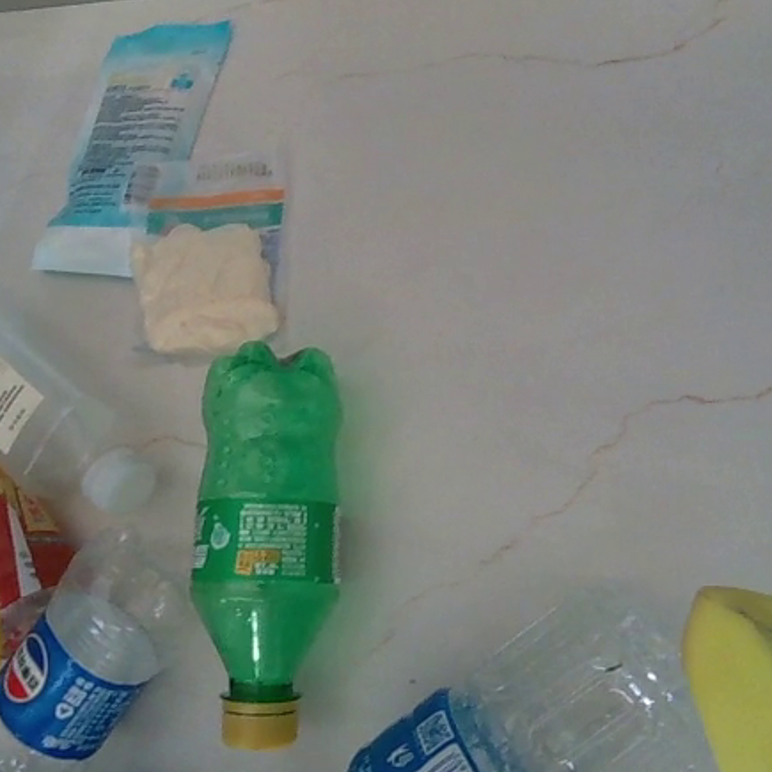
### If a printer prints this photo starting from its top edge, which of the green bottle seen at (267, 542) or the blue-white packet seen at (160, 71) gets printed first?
The blue-white packet.

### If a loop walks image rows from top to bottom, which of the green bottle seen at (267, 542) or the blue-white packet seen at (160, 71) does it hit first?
The blue-white packet.

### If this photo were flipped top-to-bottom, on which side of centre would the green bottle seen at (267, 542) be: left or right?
Left.

